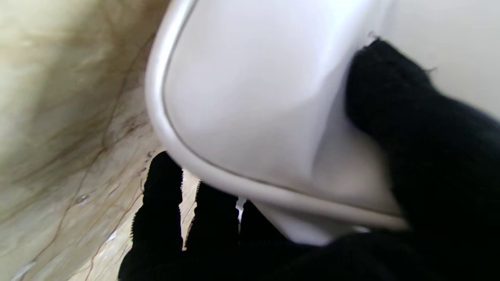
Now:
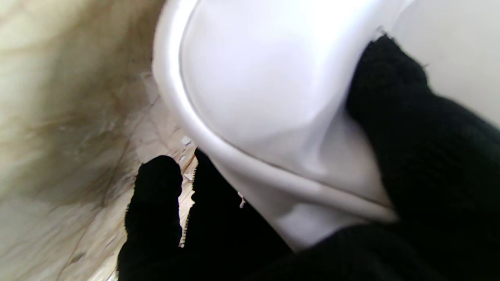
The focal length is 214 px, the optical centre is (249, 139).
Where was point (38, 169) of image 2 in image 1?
[38, 85]
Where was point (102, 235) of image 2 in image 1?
[105, 180]
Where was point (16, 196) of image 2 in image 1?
[18, 111]
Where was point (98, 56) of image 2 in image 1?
out of view
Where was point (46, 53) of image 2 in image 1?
out of view
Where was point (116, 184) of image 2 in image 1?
[116, 125]
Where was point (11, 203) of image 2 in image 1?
[13, 117]
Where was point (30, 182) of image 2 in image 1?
[31, 98]
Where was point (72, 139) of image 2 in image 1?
[70, 59]
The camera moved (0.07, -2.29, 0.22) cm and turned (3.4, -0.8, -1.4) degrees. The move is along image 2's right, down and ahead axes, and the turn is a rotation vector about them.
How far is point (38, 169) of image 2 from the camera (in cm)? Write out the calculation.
Match in image 1: (38, 85)
Lens distortion: small
Without the rotation = (38, 85) rotated by (-3.4, 0.8, 1.4) degrees = (48, 94)
Parallax in y = 94 - 169 = -75 px
Pixels from centre = 94 - 139 = -45 px
Depth = (focal length × move down - pixels from centre × move ahead) / parallax = (214 × (-2.29) - (-45) × 0.22) / (-75) = (-490.06 - (-9.9)) / (-75) = -480.16 / (-75) = 6.4 cm
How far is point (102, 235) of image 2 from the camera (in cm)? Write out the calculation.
Match in image 1: (105, 180)
Lens distortion: small
Without the rotation = (105, 180) rotated by (-3.4, 0.8, 1.4) degrees = (106, 189)
Parallax in y = 189 - 235 = -46 px
Pixels from centre = 189 - 139 = 50 px
Depth = (focal length × move down - pixels from centre × move ahead) / parallax = (214 × (-2.29) - 50 × 0.22) / (-46) = (-490.06 - 11) / (-46) = -501.06 / (-46) = 10.9 cm
